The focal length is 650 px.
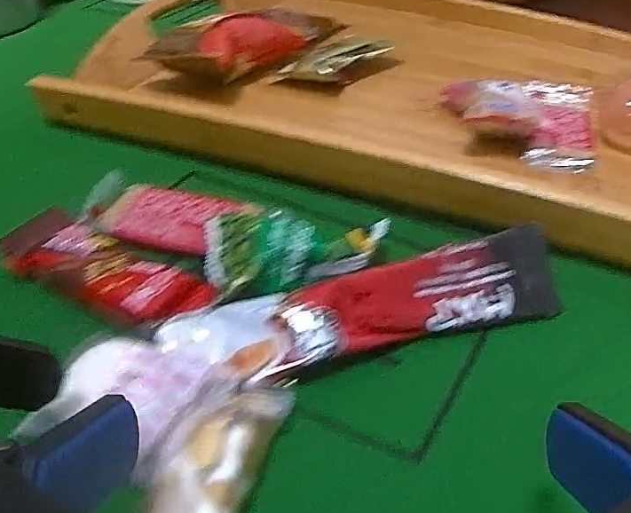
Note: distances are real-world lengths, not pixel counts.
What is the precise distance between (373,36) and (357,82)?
0.085 m

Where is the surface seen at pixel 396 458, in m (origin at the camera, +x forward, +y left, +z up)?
(0.192, -0.024, -0.061)

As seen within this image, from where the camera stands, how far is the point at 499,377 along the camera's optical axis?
0.709 ft

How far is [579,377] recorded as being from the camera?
0.215m

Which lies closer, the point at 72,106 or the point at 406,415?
the point at 406,415

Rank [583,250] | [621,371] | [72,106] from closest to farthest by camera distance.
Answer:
[621,371] < [583,250] < [72,106]

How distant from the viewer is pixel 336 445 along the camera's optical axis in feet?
0.640

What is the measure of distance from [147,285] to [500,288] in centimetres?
12.6

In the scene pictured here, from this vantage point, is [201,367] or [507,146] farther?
[507,146]

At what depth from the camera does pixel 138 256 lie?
265 millimetres

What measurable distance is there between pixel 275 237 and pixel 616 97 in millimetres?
207

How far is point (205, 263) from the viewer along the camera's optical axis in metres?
0.258

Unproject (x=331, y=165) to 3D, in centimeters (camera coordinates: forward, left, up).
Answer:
(29.1, -0.7, 4.0)

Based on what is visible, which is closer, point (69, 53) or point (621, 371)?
point (621, 371)

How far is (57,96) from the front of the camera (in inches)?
13.46

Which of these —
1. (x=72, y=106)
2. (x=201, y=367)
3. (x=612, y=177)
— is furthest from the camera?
(x=72, y=106)

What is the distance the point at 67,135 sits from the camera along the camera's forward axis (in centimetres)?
35.1

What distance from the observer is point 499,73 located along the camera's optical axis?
0.391m

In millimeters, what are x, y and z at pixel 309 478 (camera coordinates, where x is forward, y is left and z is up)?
(186, 2, -65)

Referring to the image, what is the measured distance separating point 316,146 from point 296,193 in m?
0.026

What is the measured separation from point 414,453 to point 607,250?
126 millimetres

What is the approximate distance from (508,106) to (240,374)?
0.188 metres

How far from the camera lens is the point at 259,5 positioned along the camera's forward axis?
1.594 feet
